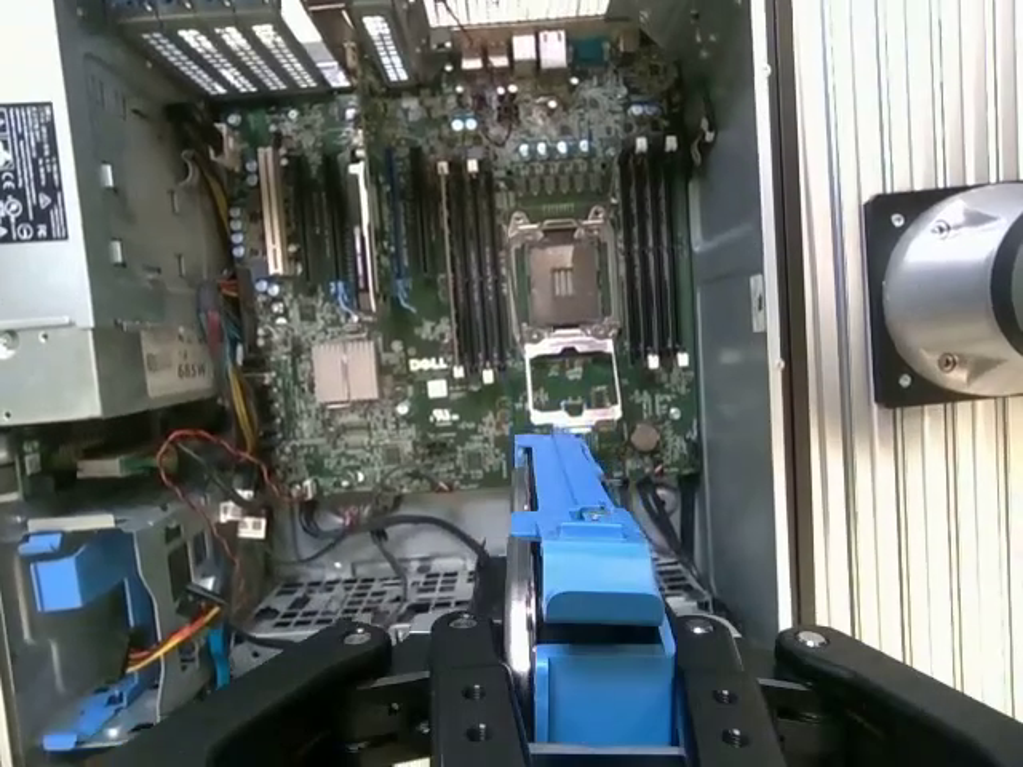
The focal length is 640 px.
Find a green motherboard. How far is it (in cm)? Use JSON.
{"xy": [462, 320], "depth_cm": 44.8}
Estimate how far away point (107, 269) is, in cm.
31.7
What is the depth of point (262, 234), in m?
0.44
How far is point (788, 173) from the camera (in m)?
0.30
